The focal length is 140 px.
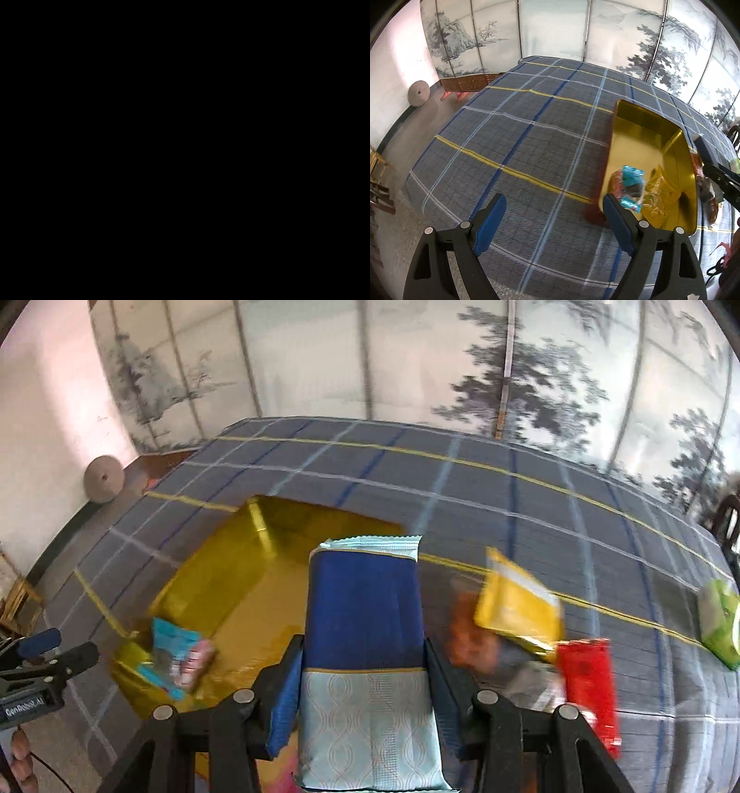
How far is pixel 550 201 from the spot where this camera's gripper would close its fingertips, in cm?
6.1

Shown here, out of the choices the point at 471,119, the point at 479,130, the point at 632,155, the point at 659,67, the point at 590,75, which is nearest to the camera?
the point at 632,155

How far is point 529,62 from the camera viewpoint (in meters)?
0.483

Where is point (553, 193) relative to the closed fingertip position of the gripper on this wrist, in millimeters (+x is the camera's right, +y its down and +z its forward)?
(-1, 15, 62)

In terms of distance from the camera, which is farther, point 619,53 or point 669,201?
point 619,53

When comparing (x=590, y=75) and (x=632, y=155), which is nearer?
(x=632, y=155)

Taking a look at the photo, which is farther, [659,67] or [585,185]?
[659,67]

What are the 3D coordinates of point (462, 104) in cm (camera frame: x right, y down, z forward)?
(-113.5, -64.7, 141.0)

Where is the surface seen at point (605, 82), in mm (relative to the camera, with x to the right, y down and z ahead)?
(164, -240, 394)

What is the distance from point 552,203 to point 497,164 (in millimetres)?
106

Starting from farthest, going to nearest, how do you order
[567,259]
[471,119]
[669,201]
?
[471,119] > [669,201] > [567,259]

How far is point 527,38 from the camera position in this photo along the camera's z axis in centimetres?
78.6

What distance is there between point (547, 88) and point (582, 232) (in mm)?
343

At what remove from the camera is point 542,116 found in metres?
0.281

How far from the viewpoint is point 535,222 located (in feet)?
0.552

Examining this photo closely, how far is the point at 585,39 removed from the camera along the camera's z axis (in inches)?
28.48

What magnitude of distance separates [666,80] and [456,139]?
48.79 inches

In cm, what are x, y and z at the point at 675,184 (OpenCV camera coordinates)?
(23.3, 5.4, 19.6)

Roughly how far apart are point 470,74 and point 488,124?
4.868ft

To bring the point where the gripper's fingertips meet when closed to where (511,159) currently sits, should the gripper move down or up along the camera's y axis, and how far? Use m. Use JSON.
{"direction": "up", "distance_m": 0.031}

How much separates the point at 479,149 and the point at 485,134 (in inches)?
1.51

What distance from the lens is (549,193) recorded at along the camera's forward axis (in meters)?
0.192

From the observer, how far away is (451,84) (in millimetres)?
1335

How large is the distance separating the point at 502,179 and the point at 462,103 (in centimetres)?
177.9

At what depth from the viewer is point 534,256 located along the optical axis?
0.467 ft

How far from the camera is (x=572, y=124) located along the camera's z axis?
26.9cm

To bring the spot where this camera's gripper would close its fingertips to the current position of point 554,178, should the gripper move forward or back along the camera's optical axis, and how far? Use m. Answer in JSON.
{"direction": "forward", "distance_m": 0.075}
